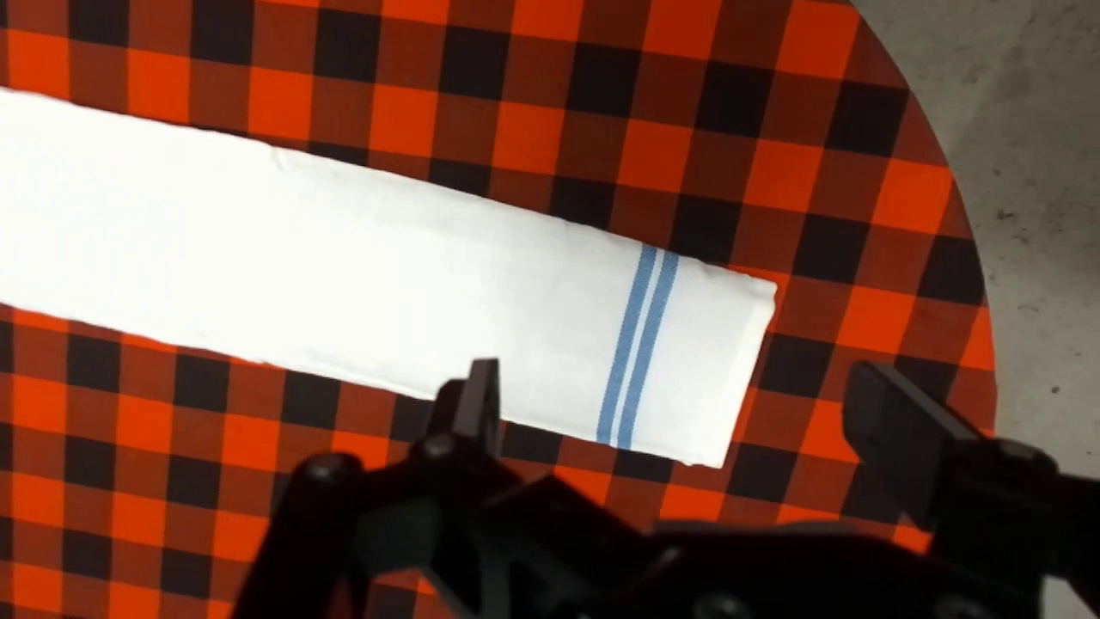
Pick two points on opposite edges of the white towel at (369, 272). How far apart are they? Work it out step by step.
Physical size: about 14.7 cm
Edges: (345, 379), (392, 175)
Apparent size = sqrt((392 - 345)^2 + (379 - 175)^2) = 209 px
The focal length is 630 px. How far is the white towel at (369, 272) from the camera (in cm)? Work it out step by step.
Depth = focal length * physical size / apparent size = 630 * 14.7 / 209 = 44.3 cm
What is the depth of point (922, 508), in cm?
12.9
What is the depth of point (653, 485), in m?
0.45
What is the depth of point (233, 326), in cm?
44.3
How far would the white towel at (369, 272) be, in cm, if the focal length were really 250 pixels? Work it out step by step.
Depth = focal length * physical size / apparent size = 250 * 14.7 / 209 = 17.6 cm
